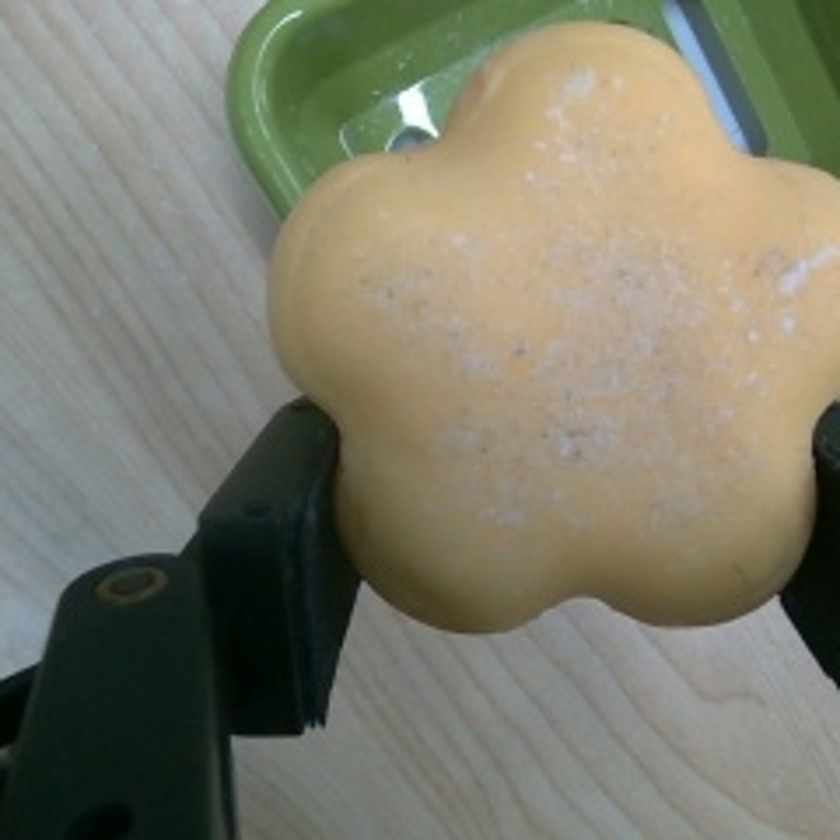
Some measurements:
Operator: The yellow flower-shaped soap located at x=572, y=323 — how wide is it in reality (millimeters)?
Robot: Somewhere near 60 millimeters.
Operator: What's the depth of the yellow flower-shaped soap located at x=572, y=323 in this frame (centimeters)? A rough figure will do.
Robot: 7 centimeters or so.
